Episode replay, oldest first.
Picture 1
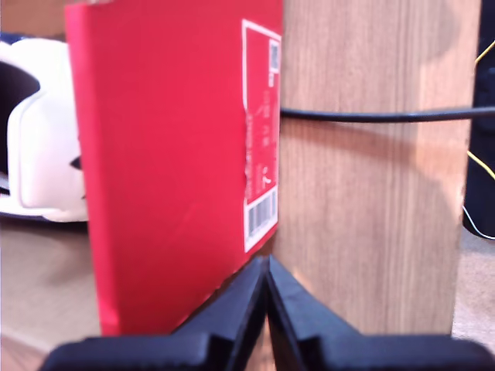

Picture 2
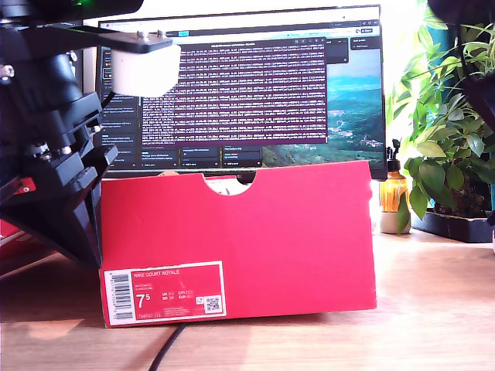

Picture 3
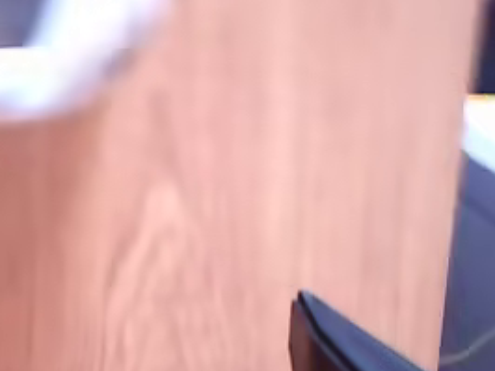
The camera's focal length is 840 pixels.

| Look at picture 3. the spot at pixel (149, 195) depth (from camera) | 25.5 centimetres. |
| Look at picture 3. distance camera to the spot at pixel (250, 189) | 25.9 centimetres. |
